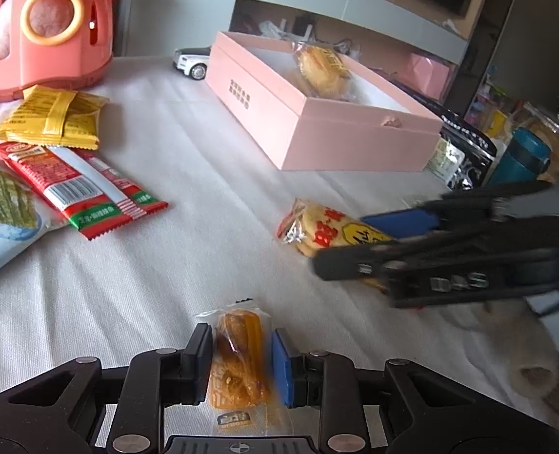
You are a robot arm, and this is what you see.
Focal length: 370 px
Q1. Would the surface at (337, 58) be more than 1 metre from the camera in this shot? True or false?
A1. false

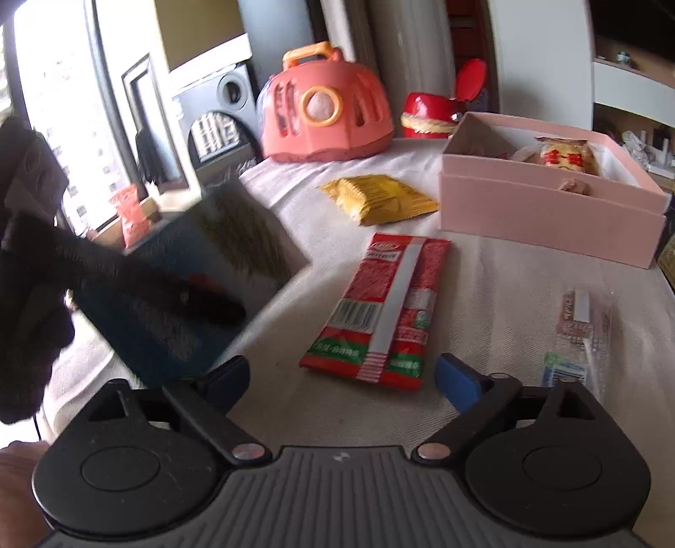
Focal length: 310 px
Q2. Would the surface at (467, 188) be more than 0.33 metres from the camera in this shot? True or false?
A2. false

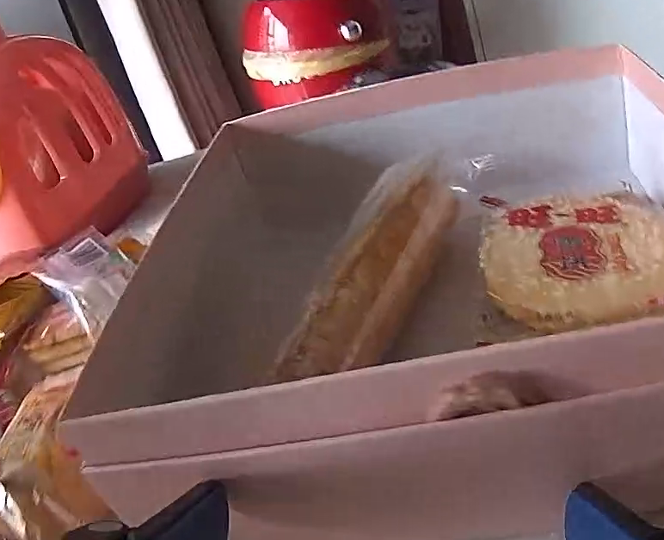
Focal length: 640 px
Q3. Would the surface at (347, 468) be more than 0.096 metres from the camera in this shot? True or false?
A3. true

